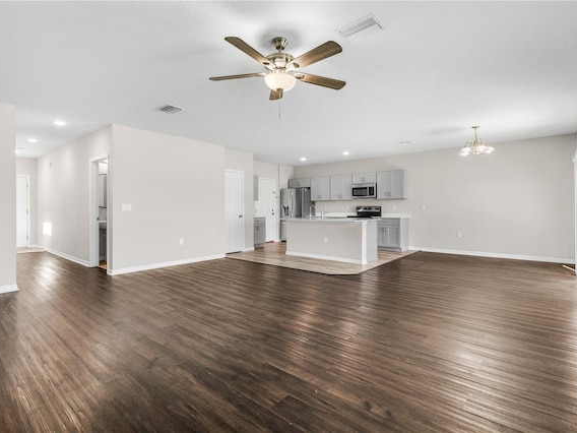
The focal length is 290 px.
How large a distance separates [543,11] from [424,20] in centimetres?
87

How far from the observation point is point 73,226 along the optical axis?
6.32m

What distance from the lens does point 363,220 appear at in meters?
6.06

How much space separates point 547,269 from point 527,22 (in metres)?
4.86

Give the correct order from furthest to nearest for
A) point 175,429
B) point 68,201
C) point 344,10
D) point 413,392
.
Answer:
point 68,201, point 344,10, point 413,392, point 175,429

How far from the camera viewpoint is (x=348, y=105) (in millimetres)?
4188

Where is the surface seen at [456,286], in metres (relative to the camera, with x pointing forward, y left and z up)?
(4.30, -2.51, -1.04)

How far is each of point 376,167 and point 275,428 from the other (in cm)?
793

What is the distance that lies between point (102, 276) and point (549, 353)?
19.4 feet

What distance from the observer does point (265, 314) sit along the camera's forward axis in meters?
3.19

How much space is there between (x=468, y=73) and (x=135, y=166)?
5334 millimetres

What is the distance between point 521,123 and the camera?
16.6 ft

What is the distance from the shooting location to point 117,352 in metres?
2.39

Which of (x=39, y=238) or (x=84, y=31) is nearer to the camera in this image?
(x=84, y=31)

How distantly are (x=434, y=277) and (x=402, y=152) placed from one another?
163 inches

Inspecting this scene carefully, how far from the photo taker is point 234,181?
25.3 ft

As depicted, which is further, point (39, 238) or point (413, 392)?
point (39, 238)

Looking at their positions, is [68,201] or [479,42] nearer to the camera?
[479,42]

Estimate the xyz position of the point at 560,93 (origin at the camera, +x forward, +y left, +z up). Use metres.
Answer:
(3.72, -3.53, 1.60)

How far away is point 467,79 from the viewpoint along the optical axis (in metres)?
3.36

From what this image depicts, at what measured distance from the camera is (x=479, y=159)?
6873 mm

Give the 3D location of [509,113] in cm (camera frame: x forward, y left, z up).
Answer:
(452, -347, 162)

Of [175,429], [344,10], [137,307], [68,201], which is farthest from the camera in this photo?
[68,201]
